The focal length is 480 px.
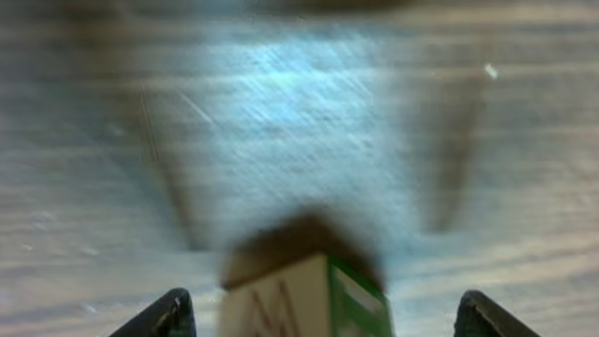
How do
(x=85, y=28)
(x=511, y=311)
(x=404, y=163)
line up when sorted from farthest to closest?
(x=511, y=311) → (x=404, y=163) → (x=85, y=28)

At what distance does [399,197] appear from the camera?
0.09 m

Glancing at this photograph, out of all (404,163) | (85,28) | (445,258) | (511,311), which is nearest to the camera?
(85,28)

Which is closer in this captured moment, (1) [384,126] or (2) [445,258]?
(1) [384,126]

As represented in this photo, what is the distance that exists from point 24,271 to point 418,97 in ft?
0.30

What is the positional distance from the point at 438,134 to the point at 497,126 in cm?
1.0

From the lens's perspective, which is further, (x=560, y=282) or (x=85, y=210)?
(x=560, y=282)

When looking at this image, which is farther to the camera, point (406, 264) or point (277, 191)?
point (406, 264)

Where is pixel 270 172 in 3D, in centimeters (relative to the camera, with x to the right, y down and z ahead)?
(-0.5, 0.1, 8.6)

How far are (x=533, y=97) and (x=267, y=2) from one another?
0.04 m

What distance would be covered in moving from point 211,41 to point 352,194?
4.1 cm

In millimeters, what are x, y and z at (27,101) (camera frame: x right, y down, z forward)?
(-41, -10, 73)

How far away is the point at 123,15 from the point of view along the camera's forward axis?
63 millimetres

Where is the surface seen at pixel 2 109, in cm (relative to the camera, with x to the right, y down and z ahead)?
(-4.5, -0.9, 7.4)

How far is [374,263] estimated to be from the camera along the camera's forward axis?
0.11 metres

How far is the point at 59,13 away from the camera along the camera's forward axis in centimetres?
6.2

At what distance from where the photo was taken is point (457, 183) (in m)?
0.09

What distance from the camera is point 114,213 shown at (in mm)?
94

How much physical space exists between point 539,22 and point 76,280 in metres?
0.11

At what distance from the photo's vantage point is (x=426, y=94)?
0.242ft

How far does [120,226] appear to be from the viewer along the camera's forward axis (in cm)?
9.7

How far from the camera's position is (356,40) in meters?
0.07
